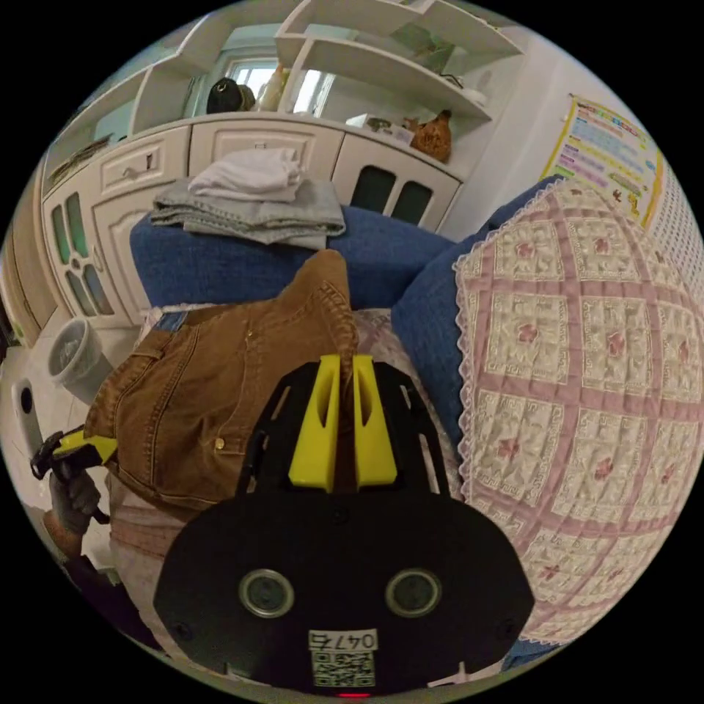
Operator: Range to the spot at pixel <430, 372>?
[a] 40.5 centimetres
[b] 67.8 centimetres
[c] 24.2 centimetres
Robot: a
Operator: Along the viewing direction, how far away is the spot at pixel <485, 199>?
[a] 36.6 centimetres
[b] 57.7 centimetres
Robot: b
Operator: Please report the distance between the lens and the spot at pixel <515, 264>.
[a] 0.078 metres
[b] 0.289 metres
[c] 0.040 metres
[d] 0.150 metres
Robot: b
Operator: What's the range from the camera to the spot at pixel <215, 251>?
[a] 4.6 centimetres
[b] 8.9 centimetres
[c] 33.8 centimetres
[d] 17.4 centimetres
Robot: c
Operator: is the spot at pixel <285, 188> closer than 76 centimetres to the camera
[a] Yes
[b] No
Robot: a
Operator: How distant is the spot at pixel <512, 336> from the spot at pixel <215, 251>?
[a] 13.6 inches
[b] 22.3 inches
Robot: b
